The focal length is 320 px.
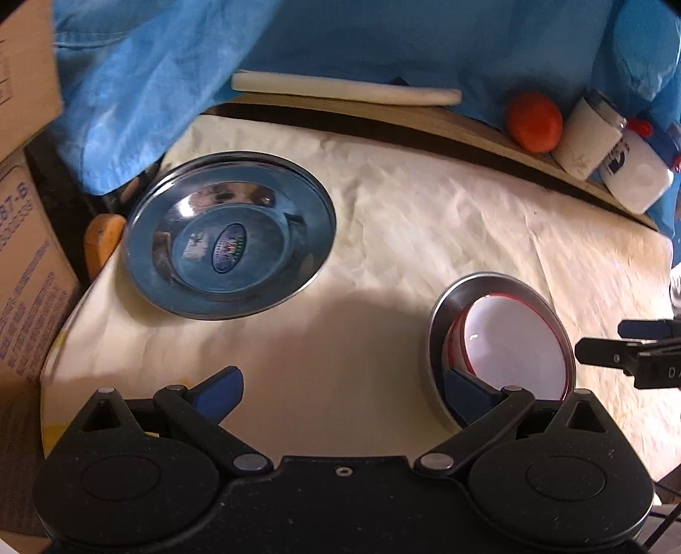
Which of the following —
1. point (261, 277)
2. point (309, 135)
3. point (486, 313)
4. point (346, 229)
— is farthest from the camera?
point (309, 135)

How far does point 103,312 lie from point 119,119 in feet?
0.437

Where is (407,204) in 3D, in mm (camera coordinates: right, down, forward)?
(62, -86, 298)

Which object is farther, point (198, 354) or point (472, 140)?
point (472, 140)

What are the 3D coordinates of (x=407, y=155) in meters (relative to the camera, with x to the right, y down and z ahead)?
(0.072, -0.153, 0.328)

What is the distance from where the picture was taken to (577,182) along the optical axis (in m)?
0.306

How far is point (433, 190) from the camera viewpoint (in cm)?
31.5

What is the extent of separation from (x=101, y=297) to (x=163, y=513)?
0.614ft

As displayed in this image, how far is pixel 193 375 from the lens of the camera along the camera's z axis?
0.604ft

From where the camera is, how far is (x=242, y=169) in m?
0.255

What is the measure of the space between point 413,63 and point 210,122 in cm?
23.1

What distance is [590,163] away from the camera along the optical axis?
0.892ft

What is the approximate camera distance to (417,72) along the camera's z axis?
0.291 m

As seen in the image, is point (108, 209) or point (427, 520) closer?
point (427, 520)

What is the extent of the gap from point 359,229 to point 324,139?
12.5 centimetres

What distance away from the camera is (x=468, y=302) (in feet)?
0.641

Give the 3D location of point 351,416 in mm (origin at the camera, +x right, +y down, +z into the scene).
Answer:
(5, 78, 192)

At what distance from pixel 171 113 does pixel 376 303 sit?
0.224 meters

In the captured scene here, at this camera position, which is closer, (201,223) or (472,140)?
(201,223)

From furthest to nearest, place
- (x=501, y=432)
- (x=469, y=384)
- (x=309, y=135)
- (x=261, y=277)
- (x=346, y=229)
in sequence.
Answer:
(x=309, y=135) > (x=346, y=229) > (x=261, y=277) > (x=469, y=384) > (x=501, y=432)

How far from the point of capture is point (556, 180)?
1.110 ft

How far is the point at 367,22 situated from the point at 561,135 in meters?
0.255

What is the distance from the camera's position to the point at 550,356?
0.588 ft
